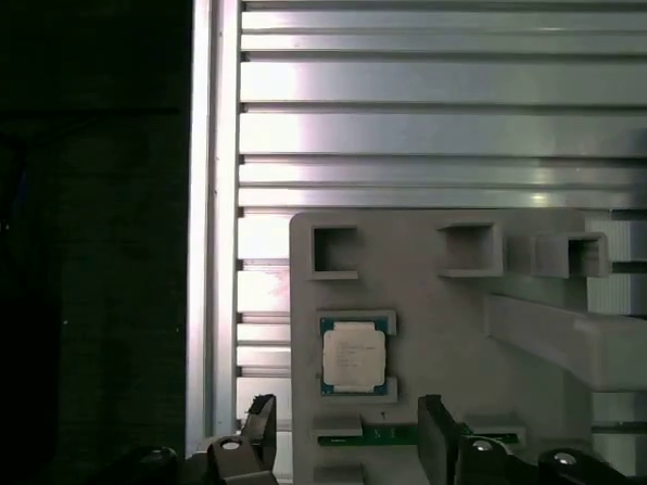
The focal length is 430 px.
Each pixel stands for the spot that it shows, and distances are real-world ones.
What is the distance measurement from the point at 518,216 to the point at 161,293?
1.030m

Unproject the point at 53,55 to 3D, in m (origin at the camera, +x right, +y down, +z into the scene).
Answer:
(-0.749, -0.519, 1.176)

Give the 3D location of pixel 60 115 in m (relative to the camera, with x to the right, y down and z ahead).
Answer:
(-0.699, -0.337, 1.127)

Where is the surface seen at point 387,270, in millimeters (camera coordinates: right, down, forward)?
(46, 21, 315)

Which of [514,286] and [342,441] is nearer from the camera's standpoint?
[342,441]

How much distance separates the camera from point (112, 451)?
1144 millimetres

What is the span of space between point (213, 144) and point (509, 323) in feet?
0.805

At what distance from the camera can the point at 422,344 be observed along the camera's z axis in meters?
0.313

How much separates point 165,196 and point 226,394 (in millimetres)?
941

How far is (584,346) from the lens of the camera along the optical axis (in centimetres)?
18.0

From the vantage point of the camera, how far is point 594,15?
0.325 m

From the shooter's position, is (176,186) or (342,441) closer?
(342,441)

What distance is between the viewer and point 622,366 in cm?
17.4

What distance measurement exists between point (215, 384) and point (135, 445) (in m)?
1.022

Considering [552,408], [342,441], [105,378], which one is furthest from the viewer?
[105,378]

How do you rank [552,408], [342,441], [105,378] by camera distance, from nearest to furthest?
[342,441]
[552,408]
[105,378]

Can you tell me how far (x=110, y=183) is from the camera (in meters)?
1.164

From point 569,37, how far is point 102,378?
4.113 feet

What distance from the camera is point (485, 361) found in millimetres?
313

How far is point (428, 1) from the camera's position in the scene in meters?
0.327

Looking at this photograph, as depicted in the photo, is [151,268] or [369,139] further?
[151,268]

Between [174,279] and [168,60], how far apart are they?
1.961 feet

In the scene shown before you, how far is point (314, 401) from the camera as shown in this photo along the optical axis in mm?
311
